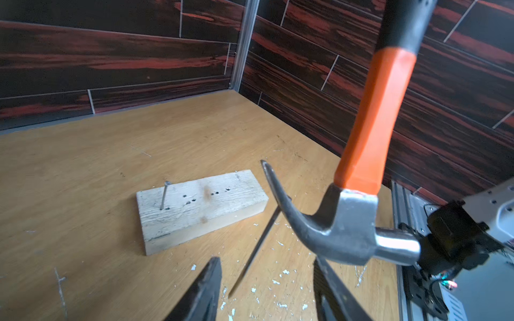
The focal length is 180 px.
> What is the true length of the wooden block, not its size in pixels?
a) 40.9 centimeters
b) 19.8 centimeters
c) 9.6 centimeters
b) 19.8 centimeters
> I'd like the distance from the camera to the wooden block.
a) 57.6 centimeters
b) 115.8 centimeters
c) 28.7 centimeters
c) 28.7 centimeters
